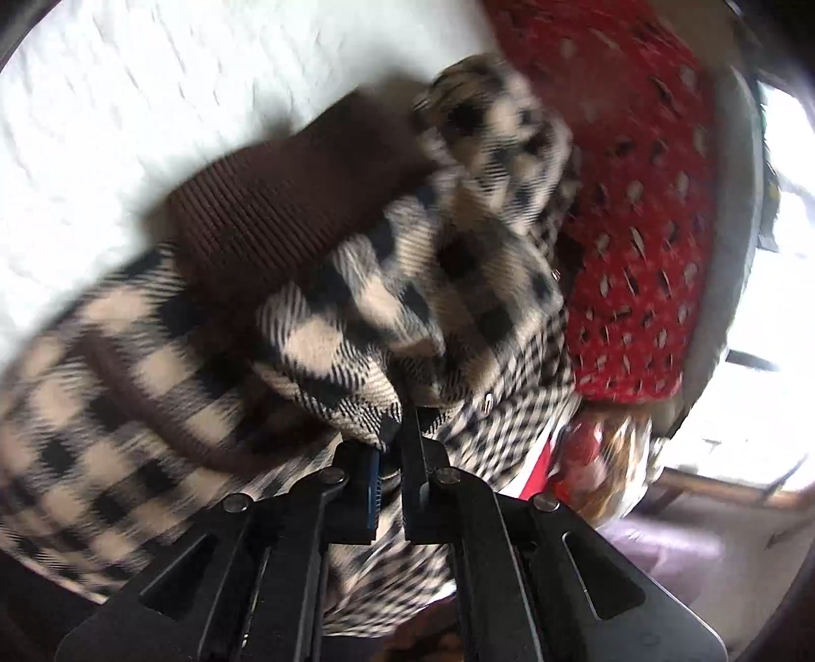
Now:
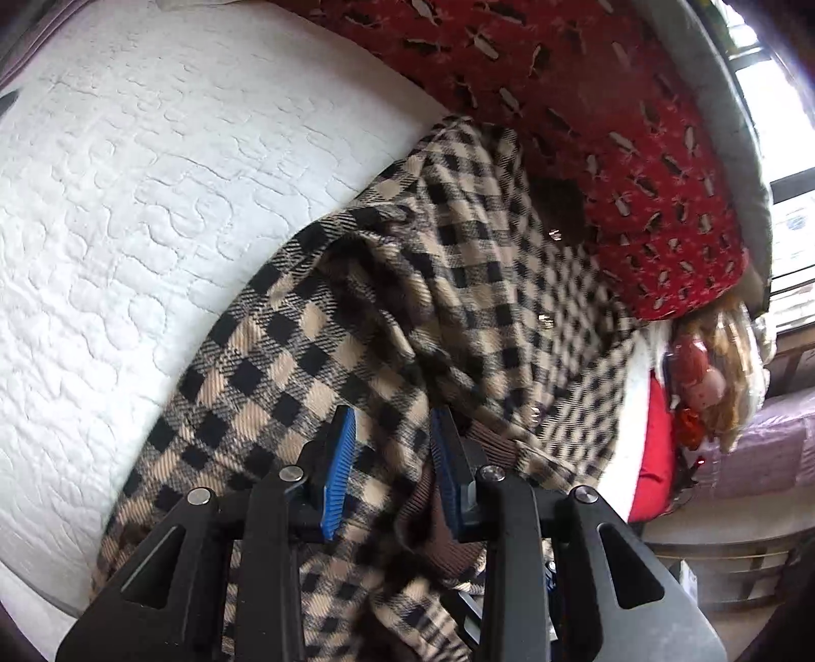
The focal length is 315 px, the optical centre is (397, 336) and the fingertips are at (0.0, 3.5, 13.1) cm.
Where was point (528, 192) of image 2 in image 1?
[558, 232]
